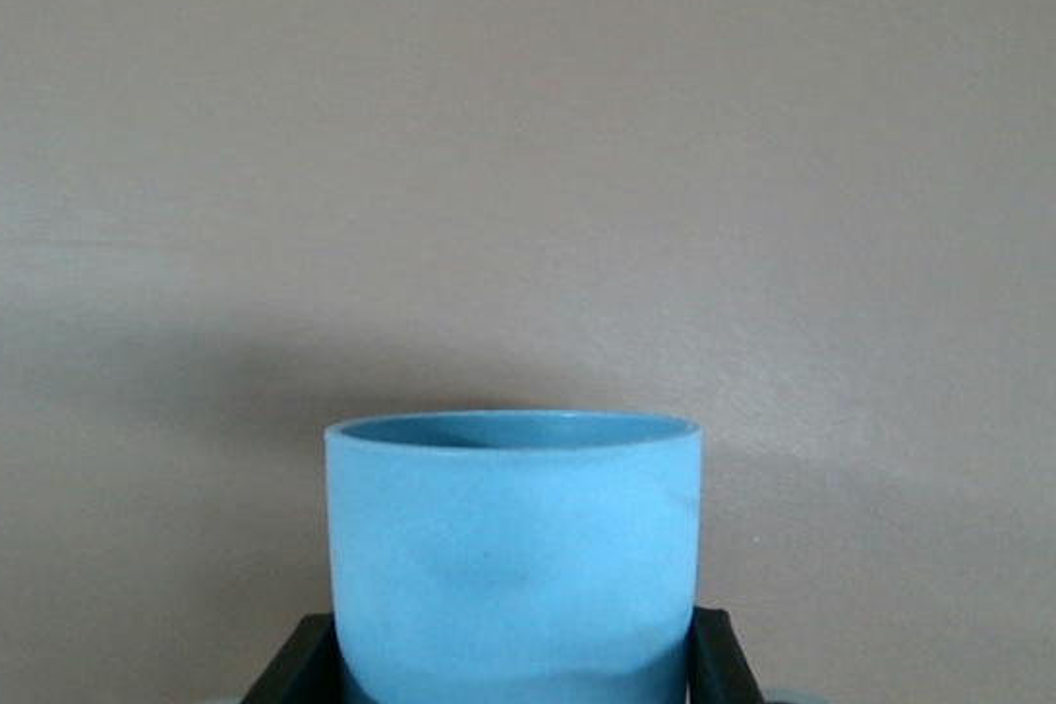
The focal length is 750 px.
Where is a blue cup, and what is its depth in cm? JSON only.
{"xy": [515, 548], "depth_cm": 11.7}
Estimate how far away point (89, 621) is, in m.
0.256
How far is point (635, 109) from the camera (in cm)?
26.8
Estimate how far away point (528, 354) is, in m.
0.263
